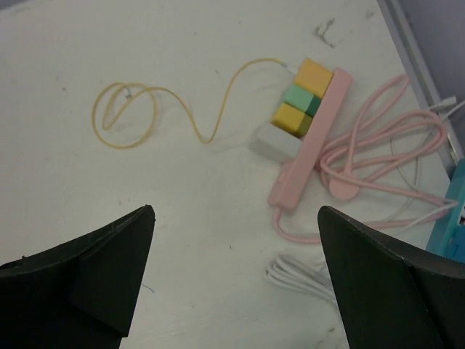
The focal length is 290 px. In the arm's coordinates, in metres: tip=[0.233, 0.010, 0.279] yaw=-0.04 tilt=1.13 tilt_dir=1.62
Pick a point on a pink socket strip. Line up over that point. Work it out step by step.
Pink socket strip: pixel (294, 174)
Where the gripper would land: (271, 237)
Gap right in the image ~ 0.034 m
Gap up in the image ~ 0.073 m
Image right, in the arm's axes = (cos(yaw), sin(yaw)) = (cos(-0.04), sin(-0.04)) = (0.999, -0.040)
Image up, in the arm's axes = (-sin(yaw), cos(yaw)) = (0.040, 0.999)
Move = gap right * image right + gap up * image up = 0.034 * (0.999, -0.040) + 0.073 * (0.040, 0.999) = (0.037, 0.072) m
Target = tip + move = (0.233, 0.010) + (0.037, 0.072) = (0.270, 0.082) m
Distance to move = sqrt(0.037**2 + 0.072**2) = 0.081 m
Already lined up (within 0.02 m)? 0.081 >= 0.02, so no
